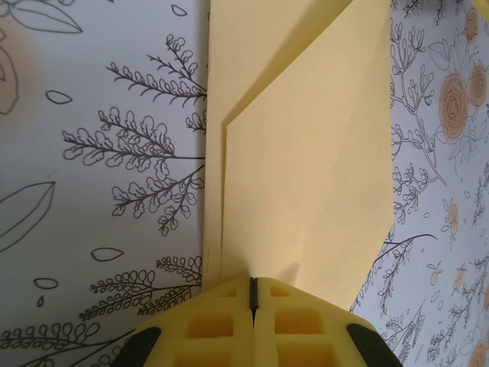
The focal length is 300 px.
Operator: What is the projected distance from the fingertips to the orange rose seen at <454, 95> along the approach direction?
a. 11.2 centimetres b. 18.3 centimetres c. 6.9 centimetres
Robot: a
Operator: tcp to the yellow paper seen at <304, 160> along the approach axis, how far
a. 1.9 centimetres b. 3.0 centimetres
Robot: b
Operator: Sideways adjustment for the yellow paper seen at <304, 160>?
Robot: Right by 1.9 centimetres.
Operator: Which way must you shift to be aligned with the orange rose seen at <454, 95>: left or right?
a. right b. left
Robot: a
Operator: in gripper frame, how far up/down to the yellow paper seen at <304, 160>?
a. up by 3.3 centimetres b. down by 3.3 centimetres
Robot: a
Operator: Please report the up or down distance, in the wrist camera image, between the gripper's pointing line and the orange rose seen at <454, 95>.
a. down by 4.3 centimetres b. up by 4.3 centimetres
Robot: b
